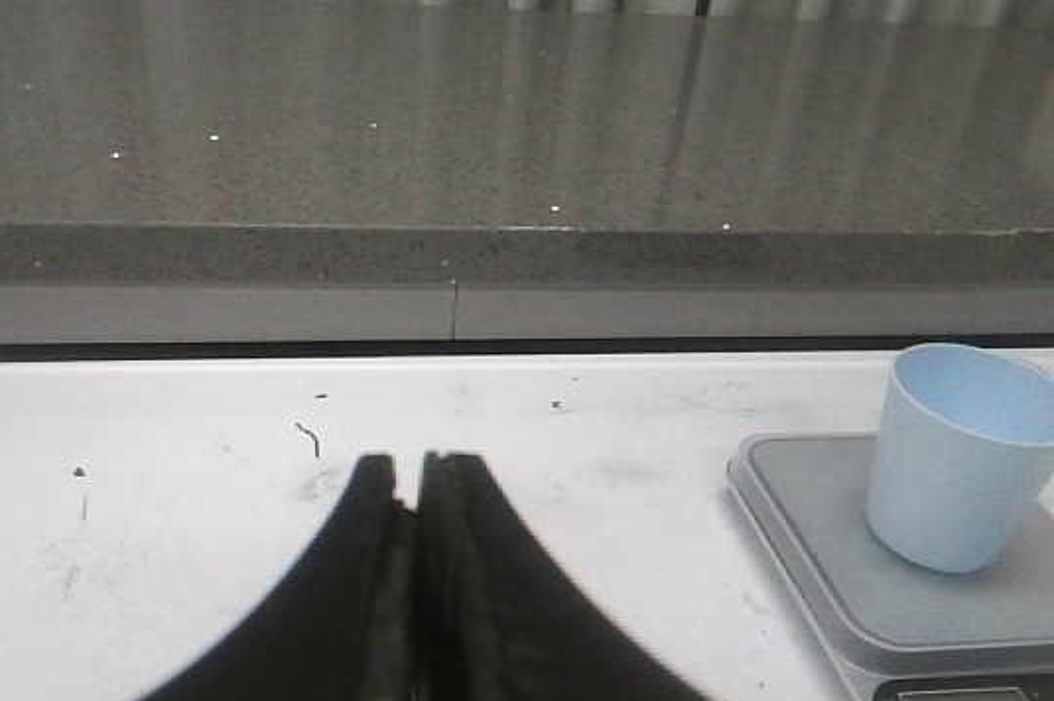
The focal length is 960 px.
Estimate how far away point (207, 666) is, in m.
0.070
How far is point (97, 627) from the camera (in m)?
0.428
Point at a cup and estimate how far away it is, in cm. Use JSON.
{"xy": [964, 446], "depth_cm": 39.5}
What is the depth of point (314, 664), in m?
0.071
